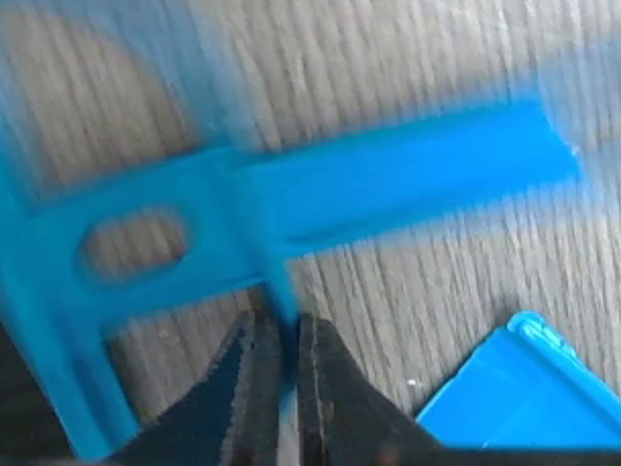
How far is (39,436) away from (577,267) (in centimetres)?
10.9

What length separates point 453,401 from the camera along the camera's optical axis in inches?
6.07

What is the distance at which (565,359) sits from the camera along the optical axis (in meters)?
0.15

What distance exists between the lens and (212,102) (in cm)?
13.5

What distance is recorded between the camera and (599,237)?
0.14m

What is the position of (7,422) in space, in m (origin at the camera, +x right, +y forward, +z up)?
(-0.060, 0.158, -0.038)

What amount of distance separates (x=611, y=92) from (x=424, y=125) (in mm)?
32

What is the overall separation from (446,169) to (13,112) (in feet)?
0.25

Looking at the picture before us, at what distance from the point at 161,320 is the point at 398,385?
0.154 feet

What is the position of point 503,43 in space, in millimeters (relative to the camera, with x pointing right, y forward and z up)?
(32, 131, 31)

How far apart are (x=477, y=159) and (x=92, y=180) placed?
6.7cm

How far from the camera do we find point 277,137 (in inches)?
5.40

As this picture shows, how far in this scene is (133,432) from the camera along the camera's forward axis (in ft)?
0.52

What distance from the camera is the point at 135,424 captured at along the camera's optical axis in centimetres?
15.8

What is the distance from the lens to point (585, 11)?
0.424ft

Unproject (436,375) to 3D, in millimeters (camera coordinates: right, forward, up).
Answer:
(24, 155, -28)

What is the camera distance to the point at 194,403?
0.320 ft
